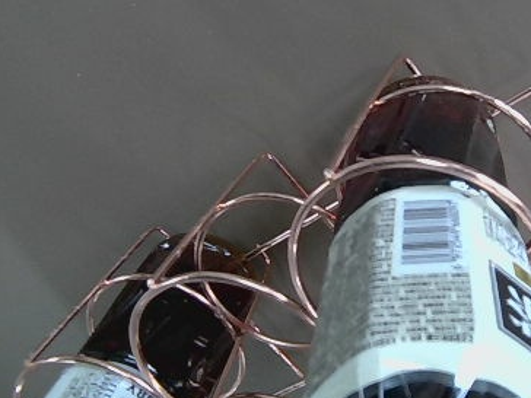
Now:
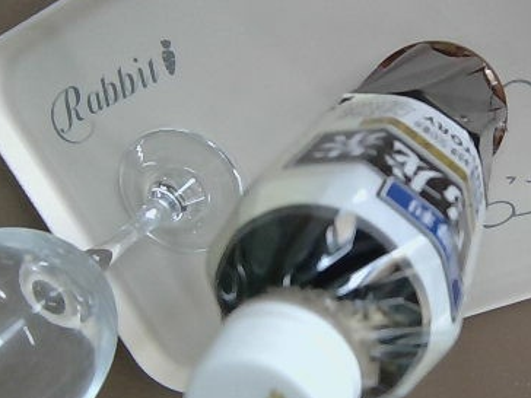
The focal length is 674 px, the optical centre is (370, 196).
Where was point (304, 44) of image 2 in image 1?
out of view
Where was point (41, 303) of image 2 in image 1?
out of view
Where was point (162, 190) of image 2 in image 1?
out of view
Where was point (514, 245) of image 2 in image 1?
out of view
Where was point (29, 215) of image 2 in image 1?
out of view
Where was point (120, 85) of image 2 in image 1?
out of view
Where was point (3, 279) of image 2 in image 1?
out of view
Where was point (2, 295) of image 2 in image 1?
out of view
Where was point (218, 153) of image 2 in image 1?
out of view
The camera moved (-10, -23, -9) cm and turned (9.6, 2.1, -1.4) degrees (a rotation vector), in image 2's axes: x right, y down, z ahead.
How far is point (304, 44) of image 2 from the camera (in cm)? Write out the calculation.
Match in image 1: out of view, so can't triangulate
Estimated depth ≈ 31.4 cm
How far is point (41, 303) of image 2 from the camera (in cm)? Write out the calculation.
Match in image 1: out of view, so can't triangulate
Estimated depth ≈ 21.4 cm
